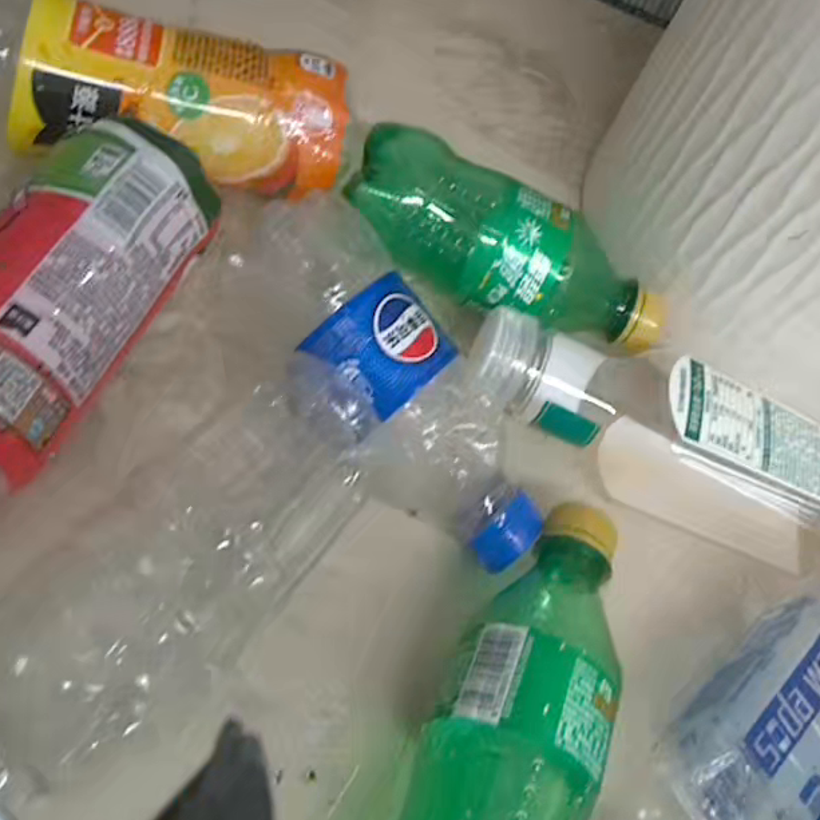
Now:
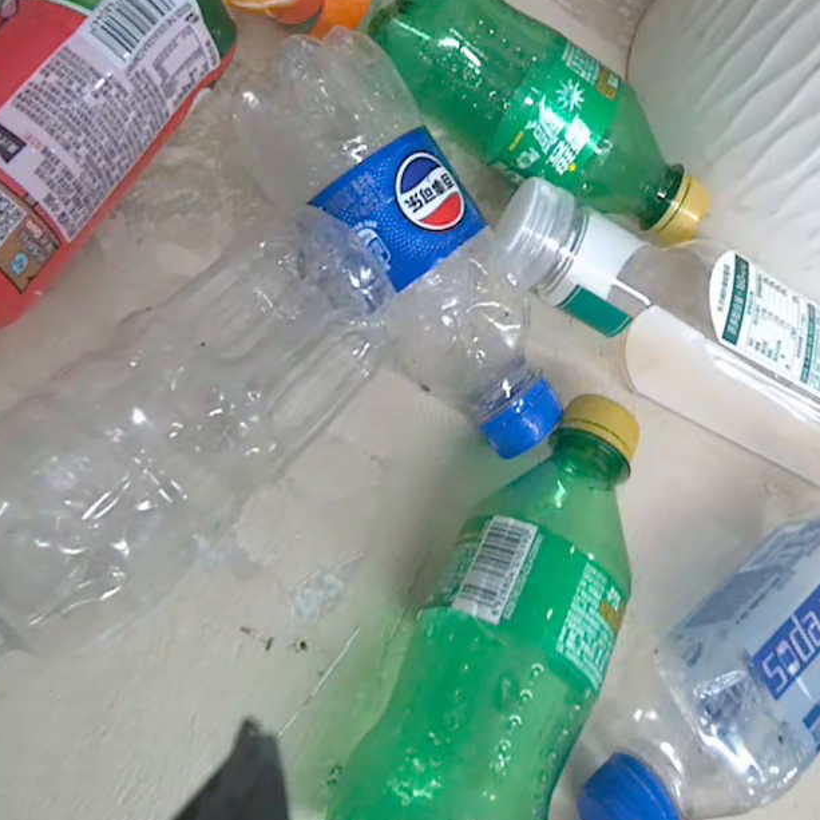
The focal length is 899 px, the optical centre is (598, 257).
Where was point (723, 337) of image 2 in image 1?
[685, 436]
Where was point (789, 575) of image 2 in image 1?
[772, 657]
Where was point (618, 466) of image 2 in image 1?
[600, 567]
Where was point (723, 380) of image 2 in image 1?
[690, 477]
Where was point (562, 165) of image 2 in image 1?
[529, 295]
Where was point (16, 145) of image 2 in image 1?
[31, 321]
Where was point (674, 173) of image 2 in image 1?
[630, 287]
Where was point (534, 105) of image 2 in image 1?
[496, 244]
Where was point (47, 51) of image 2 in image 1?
[56, 236]
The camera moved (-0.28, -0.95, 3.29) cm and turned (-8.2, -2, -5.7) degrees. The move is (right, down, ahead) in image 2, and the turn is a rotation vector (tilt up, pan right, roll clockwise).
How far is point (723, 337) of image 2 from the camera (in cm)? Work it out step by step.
Match in image 1: (685, 436)
Lens distortion: small, but non-square pixels can throw off triangulation
Depth by eye ≈ 35.2 cm
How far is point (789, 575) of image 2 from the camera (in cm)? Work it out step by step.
Match in image 1: (772, 657)
Lens distortion: small, but non-square pixels can throw off triangulation
Depth by eye ≈ 33.4 cm
